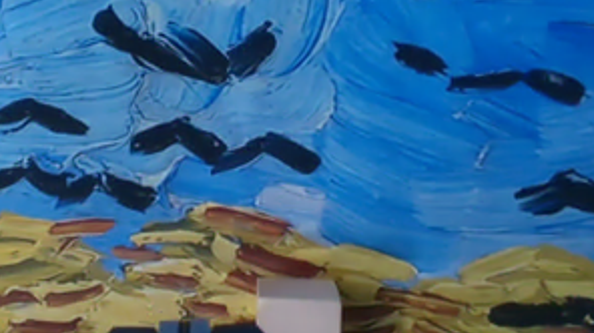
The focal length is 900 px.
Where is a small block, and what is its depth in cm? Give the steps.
Pixel: (300, 303)
Opposite edges: (257, 318), (340, 318)
Size in pixels = 340 − 257 = 83 px
True size ≈ 2.9 cm
Distance from the camera = focal length × true size ÷ size in pixels = 900 × 2.9 ÷ 83 = 31.4 cm
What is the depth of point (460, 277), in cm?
34.8
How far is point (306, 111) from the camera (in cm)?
35.0
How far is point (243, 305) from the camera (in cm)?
35.4
